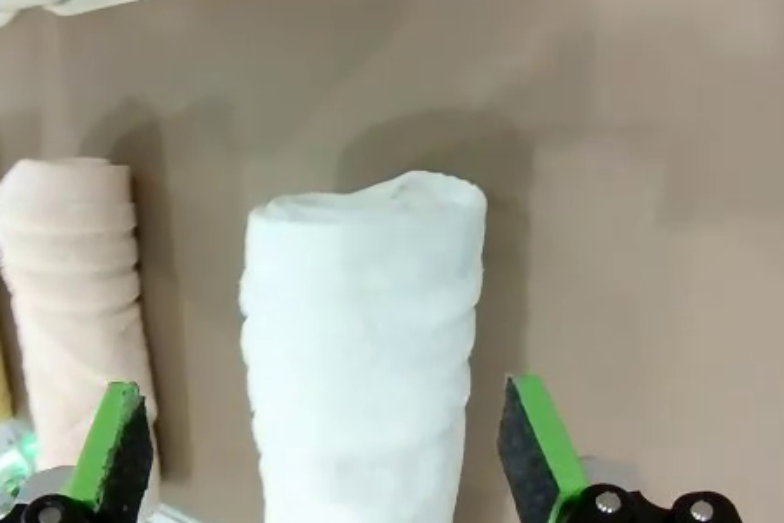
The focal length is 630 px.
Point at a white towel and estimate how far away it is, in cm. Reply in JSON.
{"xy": [363, 365], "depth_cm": 20.7}
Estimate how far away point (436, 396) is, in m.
0.21
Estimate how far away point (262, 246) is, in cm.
21.3
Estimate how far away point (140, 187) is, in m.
0.34
